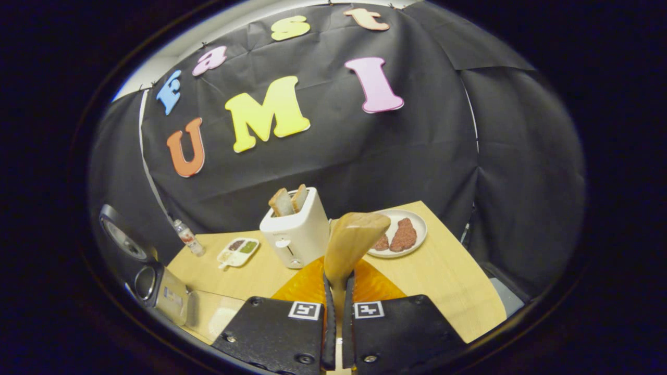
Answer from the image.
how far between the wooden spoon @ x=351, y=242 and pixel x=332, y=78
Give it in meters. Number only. 0.689
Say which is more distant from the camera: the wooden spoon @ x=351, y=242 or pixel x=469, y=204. pixel x=469, y=204
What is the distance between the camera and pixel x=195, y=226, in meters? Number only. 0.720
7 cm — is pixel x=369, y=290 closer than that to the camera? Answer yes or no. No
